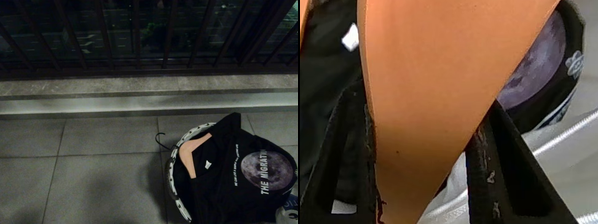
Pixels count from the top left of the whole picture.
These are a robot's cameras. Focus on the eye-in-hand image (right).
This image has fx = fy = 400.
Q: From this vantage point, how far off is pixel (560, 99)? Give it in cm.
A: 37.4 centimetres
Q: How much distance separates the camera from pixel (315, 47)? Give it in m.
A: 0.444 metres
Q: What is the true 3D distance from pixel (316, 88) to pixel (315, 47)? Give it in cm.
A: 5.8 centimetres
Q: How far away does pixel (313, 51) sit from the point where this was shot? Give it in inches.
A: 17.3 inches
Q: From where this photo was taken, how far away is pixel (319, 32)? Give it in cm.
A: 45.1 centimetres
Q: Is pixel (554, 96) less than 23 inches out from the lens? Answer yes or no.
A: Yes
